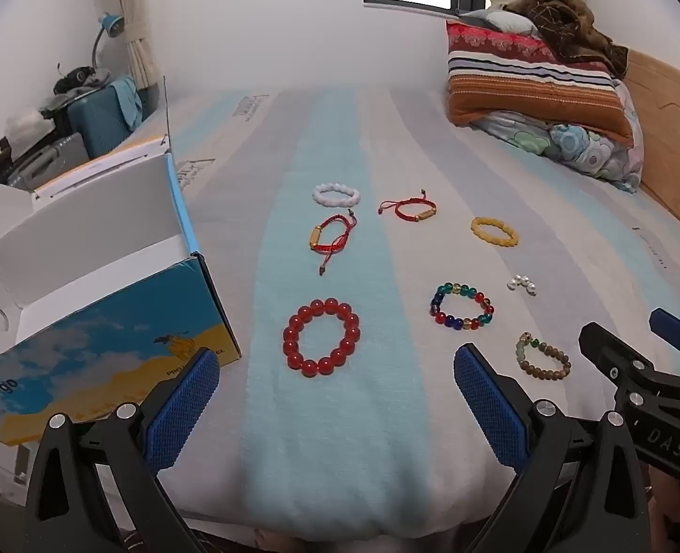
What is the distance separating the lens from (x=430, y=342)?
24.9 centimetres

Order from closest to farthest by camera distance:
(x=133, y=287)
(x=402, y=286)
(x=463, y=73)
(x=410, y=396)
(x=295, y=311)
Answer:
(x=133, y=287) → (x=410, y=396) → (x=295, y=311) → (x=402, y=286) → (x=463, y=73)

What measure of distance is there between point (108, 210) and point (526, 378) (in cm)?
50.0

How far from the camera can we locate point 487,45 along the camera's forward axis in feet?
2.140

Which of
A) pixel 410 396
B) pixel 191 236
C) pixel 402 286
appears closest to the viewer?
pixel 191 236

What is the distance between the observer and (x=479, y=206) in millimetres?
419

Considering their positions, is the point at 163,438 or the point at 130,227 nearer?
the point at 163,438

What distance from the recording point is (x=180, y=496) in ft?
0.484

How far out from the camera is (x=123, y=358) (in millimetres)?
159

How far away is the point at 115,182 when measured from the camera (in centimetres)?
25.9

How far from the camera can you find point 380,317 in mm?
269

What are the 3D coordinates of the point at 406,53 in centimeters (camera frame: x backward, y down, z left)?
(-95.0, -95.2, -29.2)

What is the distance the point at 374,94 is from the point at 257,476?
1.179m

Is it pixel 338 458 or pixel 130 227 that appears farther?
pixel 130 227

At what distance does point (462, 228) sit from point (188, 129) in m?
0.875

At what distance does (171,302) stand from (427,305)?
227 mm

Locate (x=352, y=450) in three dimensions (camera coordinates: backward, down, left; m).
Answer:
(-0.186, 0.128, -0.010)

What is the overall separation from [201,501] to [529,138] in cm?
110.3

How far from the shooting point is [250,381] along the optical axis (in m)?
0.221

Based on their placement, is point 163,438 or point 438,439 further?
point 438,439

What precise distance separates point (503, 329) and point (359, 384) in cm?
15.7

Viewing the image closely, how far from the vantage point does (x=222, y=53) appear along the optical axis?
0.897 meters

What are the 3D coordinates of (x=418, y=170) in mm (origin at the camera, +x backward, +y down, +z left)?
(-519, -204, -152)
